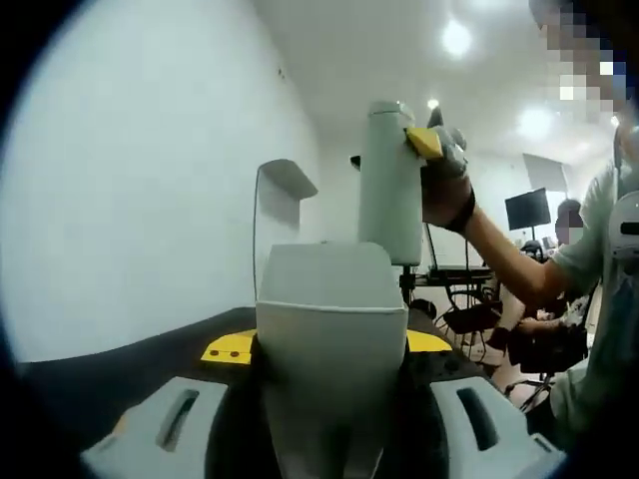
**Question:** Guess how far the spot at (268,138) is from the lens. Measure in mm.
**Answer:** It's roughly 1103 millimetres from the lens.

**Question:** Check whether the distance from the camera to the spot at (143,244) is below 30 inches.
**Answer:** Yes

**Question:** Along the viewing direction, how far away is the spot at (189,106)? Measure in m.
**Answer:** The depth is 0.485 metres.

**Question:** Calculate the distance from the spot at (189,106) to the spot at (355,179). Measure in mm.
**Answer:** Around 2134 millimetres, point to point.

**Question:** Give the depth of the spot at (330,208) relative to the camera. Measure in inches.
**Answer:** Around 97.5 inches.

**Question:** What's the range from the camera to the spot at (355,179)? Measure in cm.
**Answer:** I'd say 243.3 centimetres.

